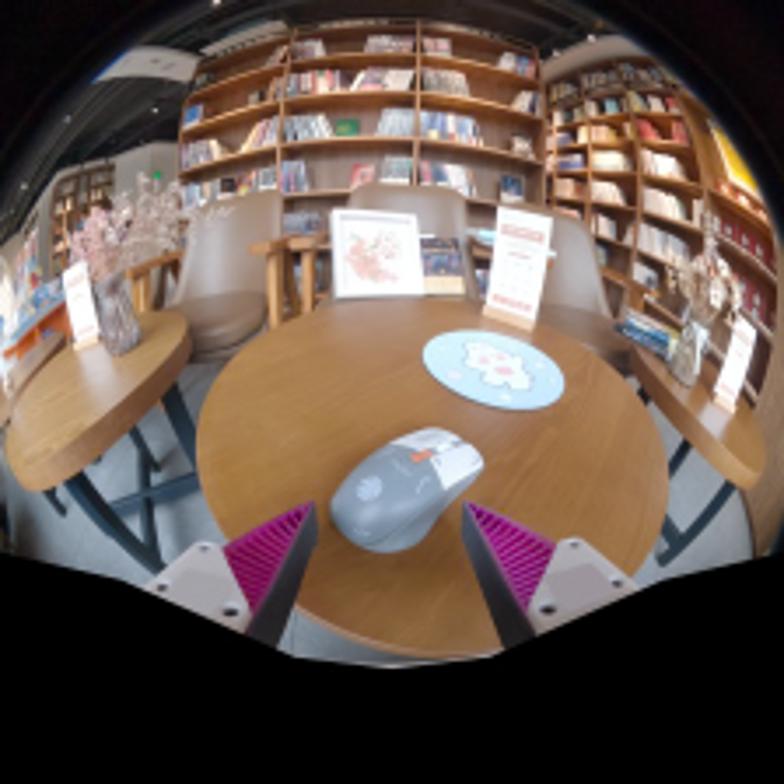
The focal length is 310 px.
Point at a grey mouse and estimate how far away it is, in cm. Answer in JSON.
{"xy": [390, 502], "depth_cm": 18.3}
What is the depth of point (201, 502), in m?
0.73
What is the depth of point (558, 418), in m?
0.31
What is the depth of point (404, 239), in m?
0.90
